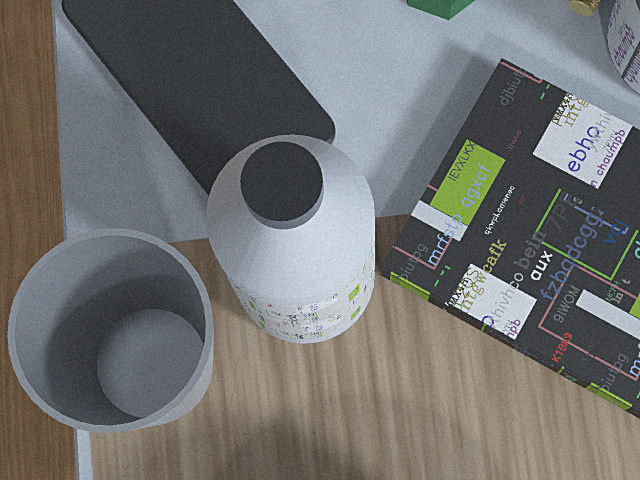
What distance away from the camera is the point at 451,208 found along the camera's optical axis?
645 mm

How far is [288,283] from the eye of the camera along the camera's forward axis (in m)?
0.53

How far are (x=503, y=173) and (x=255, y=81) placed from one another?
0.13 m

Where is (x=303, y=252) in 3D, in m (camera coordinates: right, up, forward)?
(-0.006, -0.005, 0.517)

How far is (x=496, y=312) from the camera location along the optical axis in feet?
2.08

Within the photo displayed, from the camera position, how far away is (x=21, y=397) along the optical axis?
5.006 feet

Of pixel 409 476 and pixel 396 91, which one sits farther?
pixel 396 91

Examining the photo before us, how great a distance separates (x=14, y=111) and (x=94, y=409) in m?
1.06

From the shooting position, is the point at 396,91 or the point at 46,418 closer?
the point at 396,91

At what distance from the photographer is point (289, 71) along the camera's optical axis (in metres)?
0.67

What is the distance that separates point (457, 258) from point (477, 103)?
3.04 inches

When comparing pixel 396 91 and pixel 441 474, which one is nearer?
pixel 441 474

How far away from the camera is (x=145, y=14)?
2.244 feet

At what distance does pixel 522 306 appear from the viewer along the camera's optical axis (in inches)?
24.93

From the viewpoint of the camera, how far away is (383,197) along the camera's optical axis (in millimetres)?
667

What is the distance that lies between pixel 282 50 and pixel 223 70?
33 millimetres

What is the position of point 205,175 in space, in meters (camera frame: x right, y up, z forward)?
(-0.056, 0.032, 0.664)
